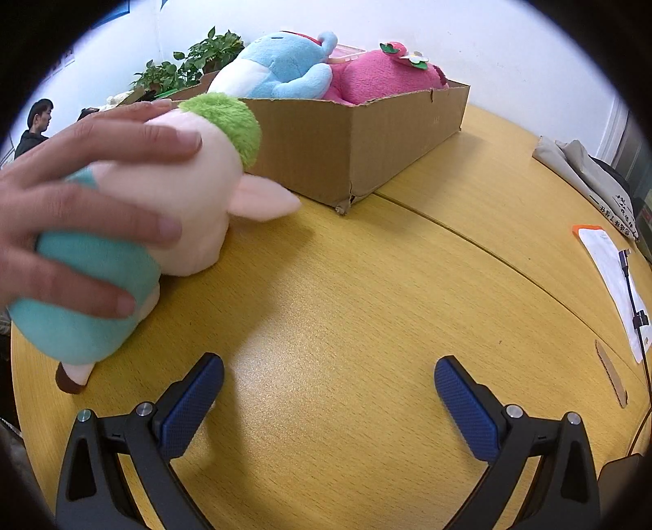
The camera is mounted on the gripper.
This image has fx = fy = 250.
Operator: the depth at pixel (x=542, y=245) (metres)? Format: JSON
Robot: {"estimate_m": 0.171}
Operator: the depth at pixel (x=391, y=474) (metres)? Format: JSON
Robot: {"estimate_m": 0.084}
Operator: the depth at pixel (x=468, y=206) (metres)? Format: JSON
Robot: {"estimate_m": 0.196}
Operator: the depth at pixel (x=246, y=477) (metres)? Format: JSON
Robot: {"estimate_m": 0.082}
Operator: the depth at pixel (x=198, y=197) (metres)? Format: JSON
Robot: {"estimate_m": 0.100}
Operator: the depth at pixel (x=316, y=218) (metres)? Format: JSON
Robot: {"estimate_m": 0.181}
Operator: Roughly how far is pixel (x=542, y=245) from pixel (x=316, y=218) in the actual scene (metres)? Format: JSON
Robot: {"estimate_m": 0.211}
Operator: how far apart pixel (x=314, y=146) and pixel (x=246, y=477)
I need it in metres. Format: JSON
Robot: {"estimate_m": 0.196}
